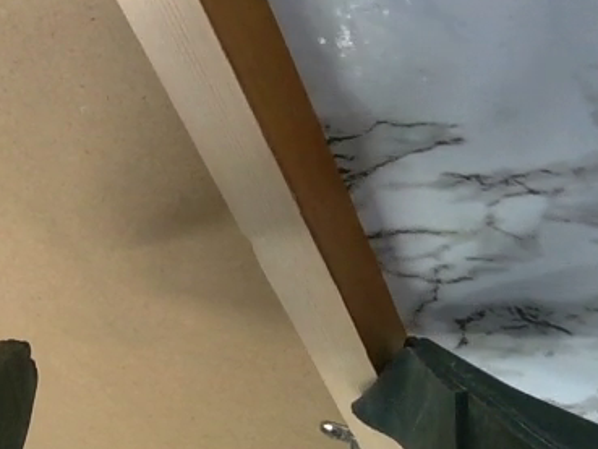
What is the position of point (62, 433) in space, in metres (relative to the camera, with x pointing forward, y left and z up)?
(0.258, 0.101, -0.089)

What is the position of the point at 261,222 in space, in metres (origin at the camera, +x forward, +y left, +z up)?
(0.129, 0.008, 0.000)

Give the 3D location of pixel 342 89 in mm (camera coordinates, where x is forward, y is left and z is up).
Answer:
(123, -8, 25)

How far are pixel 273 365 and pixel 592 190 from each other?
0.310ft

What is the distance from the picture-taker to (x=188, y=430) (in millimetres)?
218

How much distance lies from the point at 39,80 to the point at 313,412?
116 millimetres

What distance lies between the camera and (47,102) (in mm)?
146

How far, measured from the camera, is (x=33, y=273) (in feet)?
0.626

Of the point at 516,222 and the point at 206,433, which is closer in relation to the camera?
the point at 516,222

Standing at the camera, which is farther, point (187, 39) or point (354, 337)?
point (354, 337)

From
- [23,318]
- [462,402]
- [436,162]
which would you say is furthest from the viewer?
[23,318]

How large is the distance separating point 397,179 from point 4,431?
0.095 meters

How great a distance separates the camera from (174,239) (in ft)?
0.522

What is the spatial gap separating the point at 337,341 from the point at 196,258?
0.141 feet

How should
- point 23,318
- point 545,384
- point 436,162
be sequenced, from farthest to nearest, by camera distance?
point 23,318 → point 545,384 → point 436,162

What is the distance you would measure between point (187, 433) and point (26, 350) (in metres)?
0.095

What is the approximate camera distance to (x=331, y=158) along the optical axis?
133mm

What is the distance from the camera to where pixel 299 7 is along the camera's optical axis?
0.116 m

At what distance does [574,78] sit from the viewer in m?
0.109

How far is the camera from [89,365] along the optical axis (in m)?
0.214

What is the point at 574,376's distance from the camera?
0.152 metres

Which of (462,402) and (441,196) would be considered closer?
(462,402)

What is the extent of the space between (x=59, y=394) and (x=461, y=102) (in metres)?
0.191
